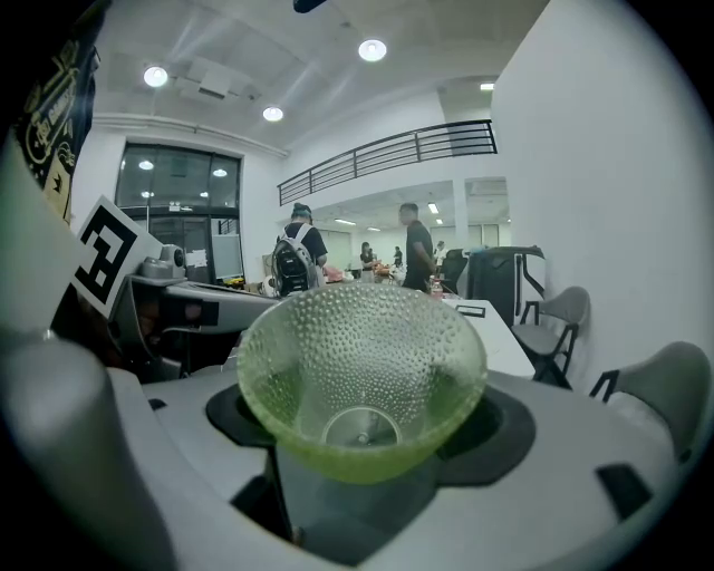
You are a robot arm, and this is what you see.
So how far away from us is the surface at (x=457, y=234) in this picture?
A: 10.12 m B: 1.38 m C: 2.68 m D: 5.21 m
C: 2.68 m
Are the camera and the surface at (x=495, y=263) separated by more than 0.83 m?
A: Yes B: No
A: Yes
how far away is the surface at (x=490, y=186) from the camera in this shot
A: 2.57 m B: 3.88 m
A: 2.57 m
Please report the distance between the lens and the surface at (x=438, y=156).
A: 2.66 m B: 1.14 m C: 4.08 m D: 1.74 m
A: 2.66 m
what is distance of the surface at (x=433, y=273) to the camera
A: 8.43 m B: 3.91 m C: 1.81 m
C: 1.81 m
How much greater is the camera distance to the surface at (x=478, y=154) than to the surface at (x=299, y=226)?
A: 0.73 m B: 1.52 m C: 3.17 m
A: 0.73 m
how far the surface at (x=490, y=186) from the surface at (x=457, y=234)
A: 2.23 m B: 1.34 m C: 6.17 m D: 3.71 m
B: 1.34 m
